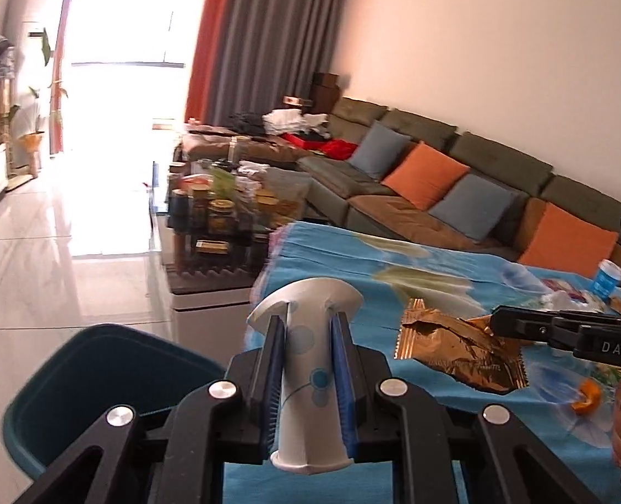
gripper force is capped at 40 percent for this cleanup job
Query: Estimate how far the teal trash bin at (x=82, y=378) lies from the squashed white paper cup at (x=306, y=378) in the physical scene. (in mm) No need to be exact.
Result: about 318 millimeters
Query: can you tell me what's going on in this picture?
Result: a dark two-finger gripper is holding a squashed white cup near a dark teal bin, with another gripper on the right holding a shiny brown-gold wrapper over a blue-covered table.
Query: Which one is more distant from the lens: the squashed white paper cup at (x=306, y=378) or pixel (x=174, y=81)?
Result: pixel (x=174, y=81)
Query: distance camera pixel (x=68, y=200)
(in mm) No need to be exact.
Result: about 2014 millimeters
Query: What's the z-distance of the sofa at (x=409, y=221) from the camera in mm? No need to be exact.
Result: about 1656 millimeters
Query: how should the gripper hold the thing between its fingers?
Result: keep a light, steady squeeze, since it's thin and bends easily.
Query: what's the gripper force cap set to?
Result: 40 percent
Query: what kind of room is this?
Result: it's a living room with a long sectional sofa, a coffee table and shiny tiled floors.
